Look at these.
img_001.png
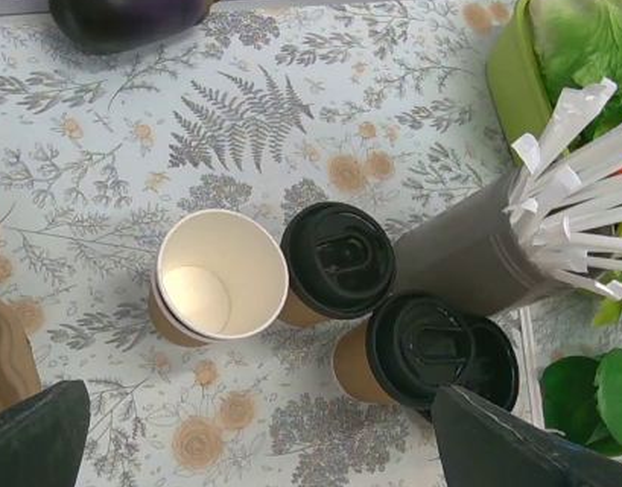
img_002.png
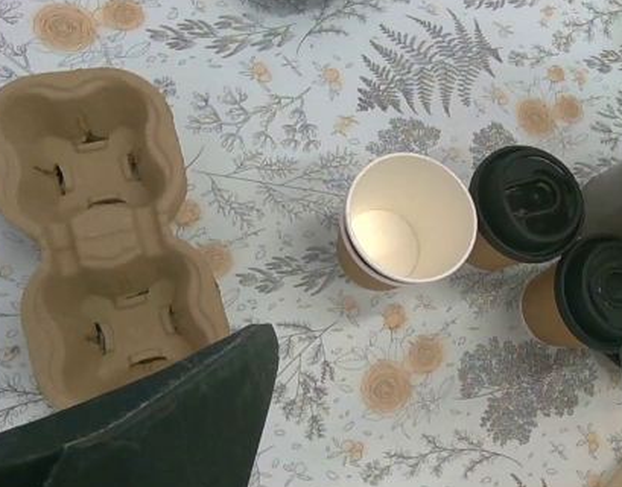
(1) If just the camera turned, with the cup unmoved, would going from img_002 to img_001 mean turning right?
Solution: Yes.
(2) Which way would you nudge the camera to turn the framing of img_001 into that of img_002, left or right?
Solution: Left.
